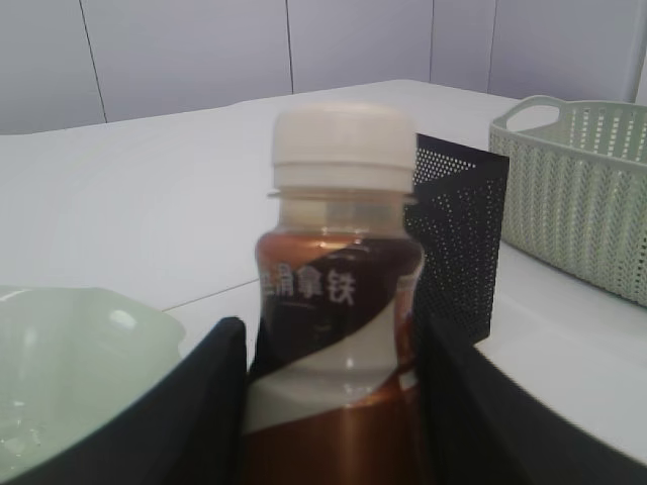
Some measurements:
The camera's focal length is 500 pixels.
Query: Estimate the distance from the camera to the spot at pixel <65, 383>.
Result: 24.5 cm.
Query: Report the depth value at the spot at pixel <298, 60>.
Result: 99.7 cm.
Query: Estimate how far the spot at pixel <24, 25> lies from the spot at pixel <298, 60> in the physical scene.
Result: 46.9 cm.
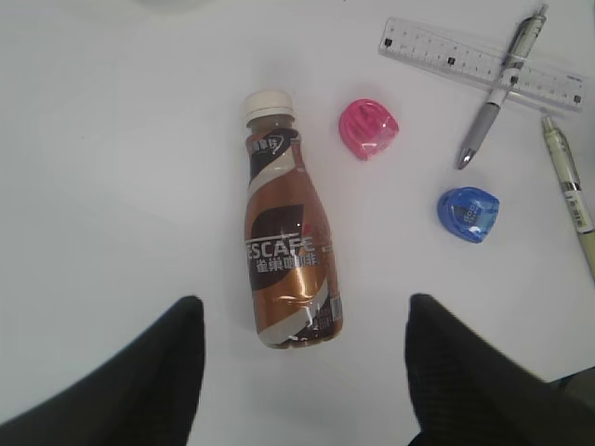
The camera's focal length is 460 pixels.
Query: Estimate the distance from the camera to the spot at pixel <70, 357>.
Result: 31.4 cm.
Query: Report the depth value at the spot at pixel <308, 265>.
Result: 27.9 cm.
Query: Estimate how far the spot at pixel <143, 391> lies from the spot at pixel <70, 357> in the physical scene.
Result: 27.8 cm.
